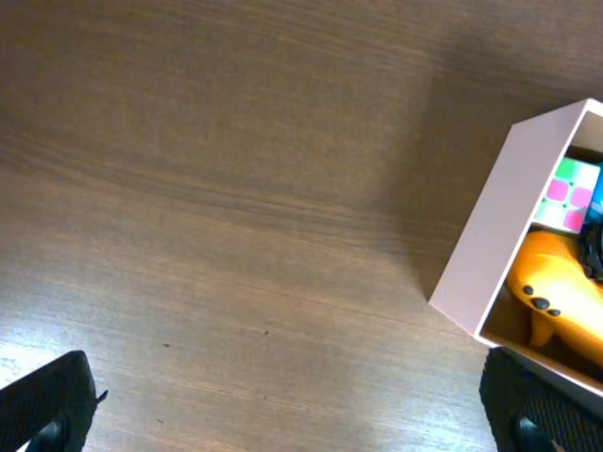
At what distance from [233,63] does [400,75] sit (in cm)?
15.8

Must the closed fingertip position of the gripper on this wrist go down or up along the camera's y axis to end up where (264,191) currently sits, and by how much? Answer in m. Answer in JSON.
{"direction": "up", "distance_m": 0.067}

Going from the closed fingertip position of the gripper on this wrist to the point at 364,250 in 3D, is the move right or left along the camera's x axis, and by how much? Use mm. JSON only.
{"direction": "right", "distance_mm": 63}

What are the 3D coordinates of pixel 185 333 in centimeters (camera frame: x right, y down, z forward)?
(-11.4, 10.6, 39.8)

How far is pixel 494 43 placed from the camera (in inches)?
15.10

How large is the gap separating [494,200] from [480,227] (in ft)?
0.087

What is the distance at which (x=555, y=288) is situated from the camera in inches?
13.02

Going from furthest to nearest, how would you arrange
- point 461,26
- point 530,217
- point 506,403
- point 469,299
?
point 461,26, point 469,299, point 530,217, point 506,403

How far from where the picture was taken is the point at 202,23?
1.259 feet

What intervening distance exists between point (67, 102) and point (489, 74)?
1.325ft

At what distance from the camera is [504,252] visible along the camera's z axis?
0.960 feet

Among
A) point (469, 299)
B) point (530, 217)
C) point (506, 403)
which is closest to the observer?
point (506, 403)

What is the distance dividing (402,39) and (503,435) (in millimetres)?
372

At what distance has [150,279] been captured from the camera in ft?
1.298

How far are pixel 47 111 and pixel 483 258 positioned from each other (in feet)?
1.372

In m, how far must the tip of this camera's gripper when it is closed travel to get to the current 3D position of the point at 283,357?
0.318

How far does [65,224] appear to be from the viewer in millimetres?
394

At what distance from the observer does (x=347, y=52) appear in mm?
384

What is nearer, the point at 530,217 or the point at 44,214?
the point at 530,217

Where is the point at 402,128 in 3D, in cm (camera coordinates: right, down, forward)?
(9.5, -9.2, 38.7)

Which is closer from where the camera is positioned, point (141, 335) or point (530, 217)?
point (530, 217)

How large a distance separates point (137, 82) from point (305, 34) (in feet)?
0.547

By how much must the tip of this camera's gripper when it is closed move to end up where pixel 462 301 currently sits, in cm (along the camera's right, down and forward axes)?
(13.0, 2.6, 22.8)

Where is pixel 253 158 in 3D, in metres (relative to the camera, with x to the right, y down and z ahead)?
(-0.046, -0.064, 0.389)

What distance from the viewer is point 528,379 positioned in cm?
7.9

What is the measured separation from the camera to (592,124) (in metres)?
0.300

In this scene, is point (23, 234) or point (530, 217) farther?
point (23, 234)
